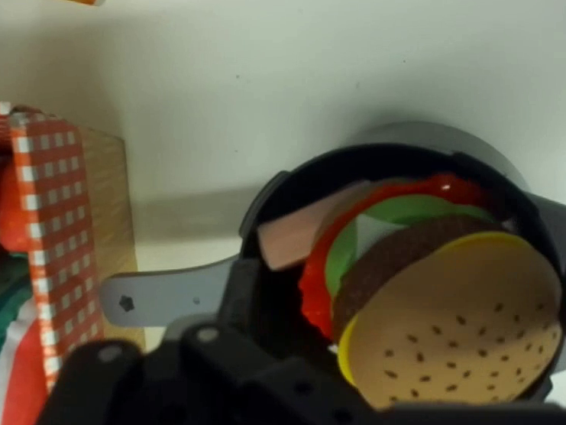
Q: The pot at column 373, row 155 and the point at column 558, row 78: which of them is farther from the lens?
A: The point at column 558, row 78.
Q: The point at column 72, row 66 is how far from the camera?
A: Around 0.305 meters.
Q: How much further from the camera does the point at column 158, row 322 appear to be than the point at column 526, row 323?
A: Around 0.084 meters.
Q: Estimate how far from the lens the point at column 33, row 258 is.
A: Around 0.216 meters.
Q: How far off is the point at column 564, row 252 from whoever took this picture?
A: Around 0.177 meters.
Q: From this vantage point, how far off is the point at column 205, row 403?
A: Around 0.116 meters.
Q: What distance is there between the pot at column 373, row 155 and the point at column 558, row 78?
A: Around 0.113 meters.
